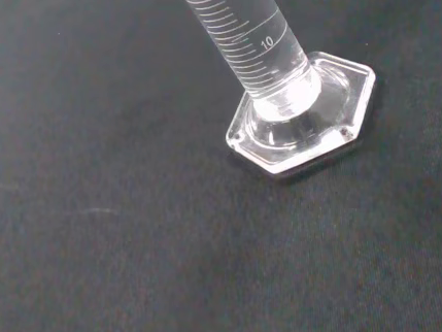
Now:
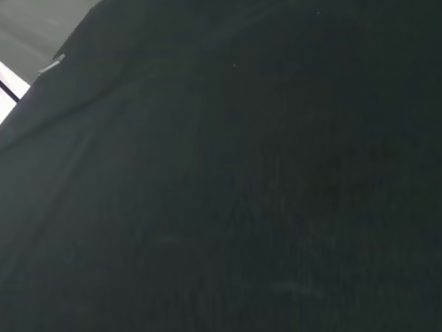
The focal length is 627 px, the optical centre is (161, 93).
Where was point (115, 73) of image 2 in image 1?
out of view
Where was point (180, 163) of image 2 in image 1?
[8, 121]
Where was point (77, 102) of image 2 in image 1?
out of view
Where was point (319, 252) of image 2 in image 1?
[118, 180]
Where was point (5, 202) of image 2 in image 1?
out of view
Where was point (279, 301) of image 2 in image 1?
[86, 221]
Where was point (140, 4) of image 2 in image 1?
out of view
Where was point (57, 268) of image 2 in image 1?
out of view
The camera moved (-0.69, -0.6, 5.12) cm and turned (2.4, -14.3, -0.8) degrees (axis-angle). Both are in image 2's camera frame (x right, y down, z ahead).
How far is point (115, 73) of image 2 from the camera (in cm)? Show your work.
In image 1: out of view, so can't triangulate
Depth by eye: about 58.7 cm
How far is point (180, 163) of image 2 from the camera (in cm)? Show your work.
In image 1: (8, 121)
Lens distortion: small
Without the rotation = (8, 121) rotated by (-2.4, 14.3, 0.8) degrees = (167, 145)
Disparity in y = 145 - 163 = -18 px
Pixels from centre = 145 - 93 = 52 px
Depth = (focal length * move down - pixels from centre * move ahead) / disparity = (627 * (-0.6) - 52 * 5.12) / (-18) = (-376.2 - 266.24) / (-18) = -642.44 / (-18) = 35.7 cm
